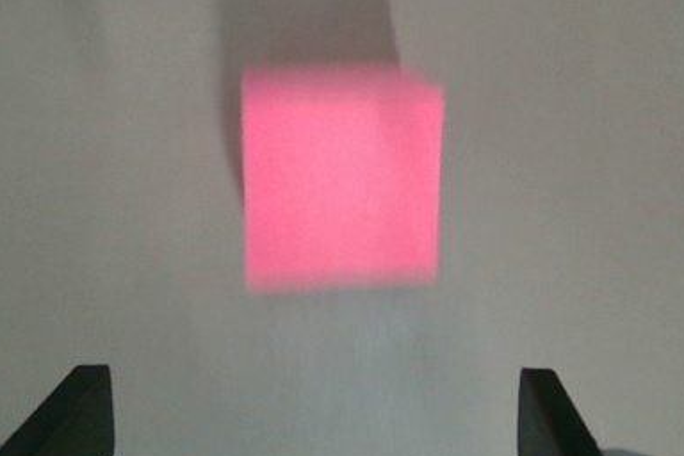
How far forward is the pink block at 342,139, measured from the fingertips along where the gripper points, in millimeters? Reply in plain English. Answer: Measured along the approach axis, the fingertips are short of the pink block at 342,139 by 49 mm.
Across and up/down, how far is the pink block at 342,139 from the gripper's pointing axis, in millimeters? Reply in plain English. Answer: To line the gripper up with the pink block at 342,139 in its own frame, it should move 6 mm to the right and 60 mm up.
